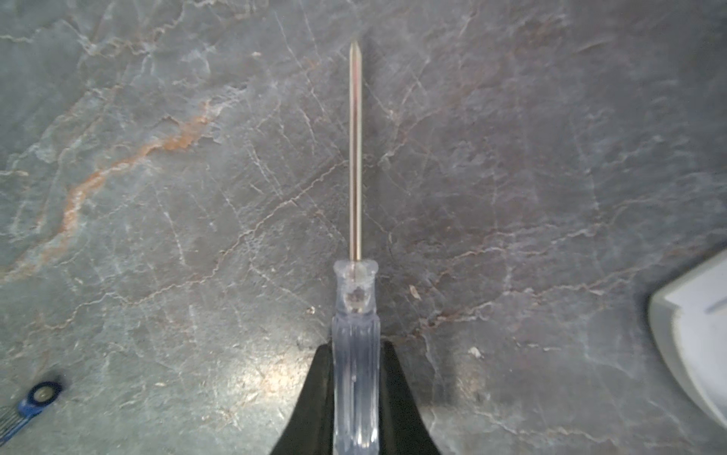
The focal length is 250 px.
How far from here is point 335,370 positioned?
9.3cm

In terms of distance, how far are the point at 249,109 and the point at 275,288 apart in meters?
0.067

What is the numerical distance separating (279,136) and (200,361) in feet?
0.310

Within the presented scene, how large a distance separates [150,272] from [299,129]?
85 mm

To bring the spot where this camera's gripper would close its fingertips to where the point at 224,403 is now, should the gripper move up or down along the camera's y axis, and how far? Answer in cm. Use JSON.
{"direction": "down", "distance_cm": 2.4}

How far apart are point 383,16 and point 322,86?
3.1 cm

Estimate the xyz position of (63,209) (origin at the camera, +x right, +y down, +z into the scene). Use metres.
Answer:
(-0.130, -0.003, 0.112)

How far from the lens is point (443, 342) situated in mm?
95

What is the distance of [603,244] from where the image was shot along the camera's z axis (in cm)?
8.7

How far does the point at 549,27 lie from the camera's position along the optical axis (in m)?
0.085

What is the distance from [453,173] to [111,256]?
0.479ft

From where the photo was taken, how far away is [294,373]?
4.07 inches

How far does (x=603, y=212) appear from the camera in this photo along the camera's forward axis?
0.087 m

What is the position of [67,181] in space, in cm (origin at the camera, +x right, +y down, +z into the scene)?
(-12.7, -1.5, 11.1)

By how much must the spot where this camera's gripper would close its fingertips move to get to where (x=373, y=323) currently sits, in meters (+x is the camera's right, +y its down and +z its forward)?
(0.007, -0.013, 0.002)

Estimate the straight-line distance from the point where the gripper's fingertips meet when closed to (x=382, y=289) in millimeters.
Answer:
27

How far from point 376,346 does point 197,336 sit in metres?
0.076

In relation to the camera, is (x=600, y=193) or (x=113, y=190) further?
(x=113, y=190)

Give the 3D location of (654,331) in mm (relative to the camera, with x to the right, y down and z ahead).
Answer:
(99, 36, 85)

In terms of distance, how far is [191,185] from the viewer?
4.09 inches

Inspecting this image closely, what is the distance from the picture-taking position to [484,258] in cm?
9.2

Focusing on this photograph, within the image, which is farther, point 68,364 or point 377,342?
point 68,364

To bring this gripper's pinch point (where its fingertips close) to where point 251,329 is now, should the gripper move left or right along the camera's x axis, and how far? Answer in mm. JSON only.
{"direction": "left", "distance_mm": 42}

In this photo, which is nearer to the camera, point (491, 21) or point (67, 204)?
point (491, 21)

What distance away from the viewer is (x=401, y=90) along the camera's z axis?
9.2 centimetres
